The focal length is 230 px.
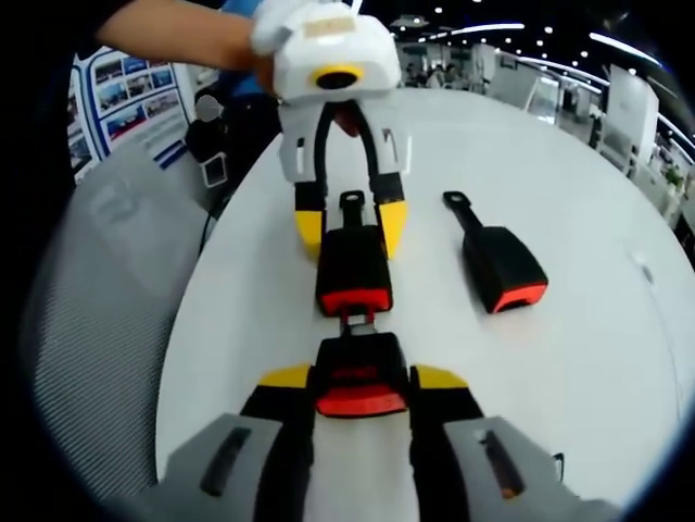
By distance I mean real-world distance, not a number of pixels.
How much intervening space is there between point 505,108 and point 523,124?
38.9 centimetres

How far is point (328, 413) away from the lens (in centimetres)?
10.3

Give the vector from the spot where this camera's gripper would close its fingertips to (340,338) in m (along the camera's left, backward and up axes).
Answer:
(0.013, -0.002, 0.019)

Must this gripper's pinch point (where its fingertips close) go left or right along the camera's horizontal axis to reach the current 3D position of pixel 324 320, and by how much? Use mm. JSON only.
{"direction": "left", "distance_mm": 27}

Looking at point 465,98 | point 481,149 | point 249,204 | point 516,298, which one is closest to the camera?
point 516,298

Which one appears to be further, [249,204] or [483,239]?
[249,204]

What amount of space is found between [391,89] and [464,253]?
0.469ft

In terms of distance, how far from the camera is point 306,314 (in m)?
0.164

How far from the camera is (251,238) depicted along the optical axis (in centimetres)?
23.6

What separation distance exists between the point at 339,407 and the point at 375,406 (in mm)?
18

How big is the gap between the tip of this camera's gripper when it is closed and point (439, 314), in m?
0.066

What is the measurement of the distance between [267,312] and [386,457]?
13.5 centimetres

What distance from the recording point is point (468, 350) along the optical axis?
0.426 ft

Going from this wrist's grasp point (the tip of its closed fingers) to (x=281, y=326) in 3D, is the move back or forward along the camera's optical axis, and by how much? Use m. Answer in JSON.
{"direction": "forward", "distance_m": 0.035}

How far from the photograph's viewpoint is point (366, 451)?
0.098m

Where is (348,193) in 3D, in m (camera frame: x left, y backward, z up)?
(0.009, -0.254, 0.083)

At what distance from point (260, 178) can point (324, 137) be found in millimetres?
242

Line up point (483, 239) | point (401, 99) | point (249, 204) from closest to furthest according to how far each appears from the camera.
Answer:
point (483, 239) < point (249, 204) < point (401, 99)

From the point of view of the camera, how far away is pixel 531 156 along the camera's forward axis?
32.9 centimetres

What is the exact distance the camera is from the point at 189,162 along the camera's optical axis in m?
1.308

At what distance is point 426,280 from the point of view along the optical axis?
0.563 feet

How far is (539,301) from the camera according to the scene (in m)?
0.140

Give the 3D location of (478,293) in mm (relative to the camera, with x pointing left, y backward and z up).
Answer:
(-94, -156, -21)

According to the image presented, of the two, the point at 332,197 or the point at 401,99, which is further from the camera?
the point at 401,99

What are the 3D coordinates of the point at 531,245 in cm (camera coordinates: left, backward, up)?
(-17.6, -17.9, 2.0)

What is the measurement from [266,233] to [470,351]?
22.5 cm

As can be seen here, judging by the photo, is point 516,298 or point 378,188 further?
point 378,188
